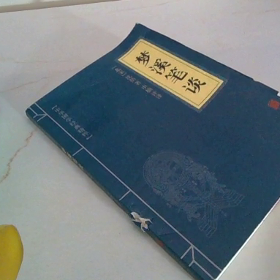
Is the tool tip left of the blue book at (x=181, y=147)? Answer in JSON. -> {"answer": true}
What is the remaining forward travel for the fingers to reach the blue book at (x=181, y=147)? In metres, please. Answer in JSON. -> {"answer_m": 0.099}
